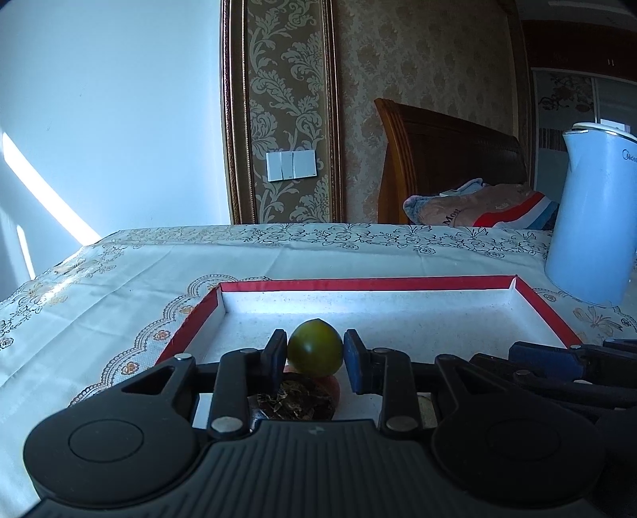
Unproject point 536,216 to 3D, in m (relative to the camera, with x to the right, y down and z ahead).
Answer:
(1.148, -0.254, 1.217)

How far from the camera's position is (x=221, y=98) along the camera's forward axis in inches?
27.94

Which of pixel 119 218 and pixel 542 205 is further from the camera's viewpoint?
pixel 542 205

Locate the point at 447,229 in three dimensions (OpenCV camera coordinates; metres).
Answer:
(0.258, -0.070, 0.541)

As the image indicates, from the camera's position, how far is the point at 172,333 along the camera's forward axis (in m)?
0.27

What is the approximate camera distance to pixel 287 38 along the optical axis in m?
0.75

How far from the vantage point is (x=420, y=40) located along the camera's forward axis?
3.680 feet

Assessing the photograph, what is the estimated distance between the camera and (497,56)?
1604 millimetres

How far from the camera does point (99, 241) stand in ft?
1.93

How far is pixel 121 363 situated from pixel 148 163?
0.69 metres

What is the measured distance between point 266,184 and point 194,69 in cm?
42.8

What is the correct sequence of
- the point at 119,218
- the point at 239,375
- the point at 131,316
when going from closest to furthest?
the point at 239,375 → the point at 131,316 → the point at 119,218

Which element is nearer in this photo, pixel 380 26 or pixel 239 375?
pixel 239 375

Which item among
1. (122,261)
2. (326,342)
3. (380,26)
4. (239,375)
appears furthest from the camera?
(380,26)

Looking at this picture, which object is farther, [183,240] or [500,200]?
[500,200]

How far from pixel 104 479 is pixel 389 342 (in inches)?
9.21

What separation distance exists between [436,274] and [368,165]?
2.912ft

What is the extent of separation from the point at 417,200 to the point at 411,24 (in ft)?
3.12

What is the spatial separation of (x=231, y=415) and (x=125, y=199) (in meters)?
0.86

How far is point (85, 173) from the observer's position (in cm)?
62.1

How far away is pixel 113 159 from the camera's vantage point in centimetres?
65.8

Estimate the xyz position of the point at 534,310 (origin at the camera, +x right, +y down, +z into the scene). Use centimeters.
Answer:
(21.4, 4.4, 23.0)

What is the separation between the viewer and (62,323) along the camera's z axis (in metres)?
0.27
